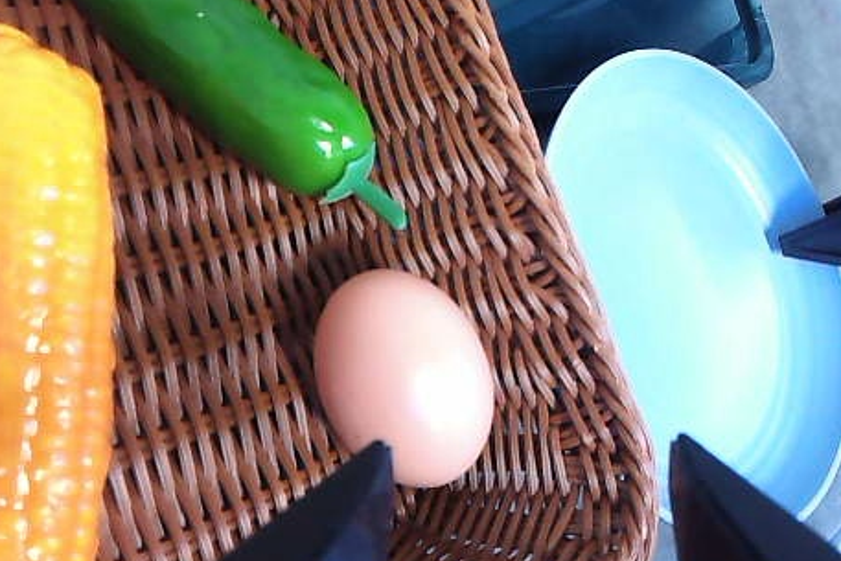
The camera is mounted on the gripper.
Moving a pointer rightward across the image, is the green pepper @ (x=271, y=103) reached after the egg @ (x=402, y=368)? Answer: no
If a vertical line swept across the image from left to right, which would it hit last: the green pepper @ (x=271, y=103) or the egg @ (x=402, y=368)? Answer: the egg
